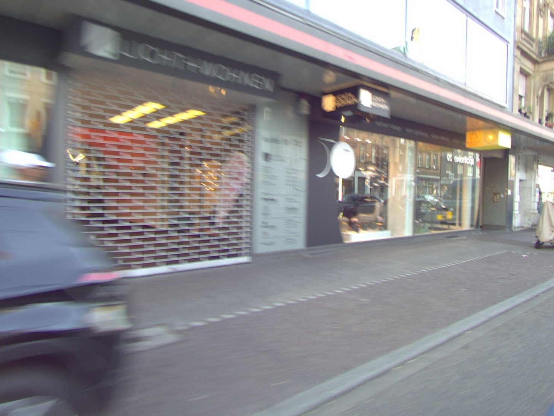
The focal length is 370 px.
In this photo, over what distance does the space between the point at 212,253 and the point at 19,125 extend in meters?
3.97

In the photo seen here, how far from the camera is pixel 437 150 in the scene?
48.5 ft

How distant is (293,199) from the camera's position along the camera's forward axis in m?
8.01

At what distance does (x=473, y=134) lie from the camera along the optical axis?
12117 millimetres

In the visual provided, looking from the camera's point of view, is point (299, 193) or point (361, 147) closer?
point (299, 193)

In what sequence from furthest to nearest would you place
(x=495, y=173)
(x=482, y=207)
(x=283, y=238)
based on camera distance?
(x=495, y=173) > (x=482, y=207) > (x=283, y=238)

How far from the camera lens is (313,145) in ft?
27.3

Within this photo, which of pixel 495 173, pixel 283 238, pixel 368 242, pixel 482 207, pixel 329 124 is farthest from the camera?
pixel 495 173

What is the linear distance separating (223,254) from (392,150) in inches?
256

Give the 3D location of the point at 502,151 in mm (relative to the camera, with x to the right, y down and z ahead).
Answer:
(9168, -2191, 15055)

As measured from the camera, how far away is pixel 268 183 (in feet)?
24.8

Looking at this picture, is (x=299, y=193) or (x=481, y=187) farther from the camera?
(x=481, y=187)

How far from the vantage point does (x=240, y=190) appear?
295 inches

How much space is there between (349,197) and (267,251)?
33.3 ft

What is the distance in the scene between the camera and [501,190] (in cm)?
1587

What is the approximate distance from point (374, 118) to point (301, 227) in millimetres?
3669

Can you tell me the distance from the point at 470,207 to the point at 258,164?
1366 cm

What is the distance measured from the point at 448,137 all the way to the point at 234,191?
328 inches

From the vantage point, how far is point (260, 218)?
24.5ft

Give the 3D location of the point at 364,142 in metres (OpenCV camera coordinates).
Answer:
(3.01, -2.18, 12.79)

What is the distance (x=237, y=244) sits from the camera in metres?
7.16

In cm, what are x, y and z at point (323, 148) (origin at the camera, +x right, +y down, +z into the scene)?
(107, -129, 846)

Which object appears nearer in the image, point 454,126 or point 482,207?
point 454,126
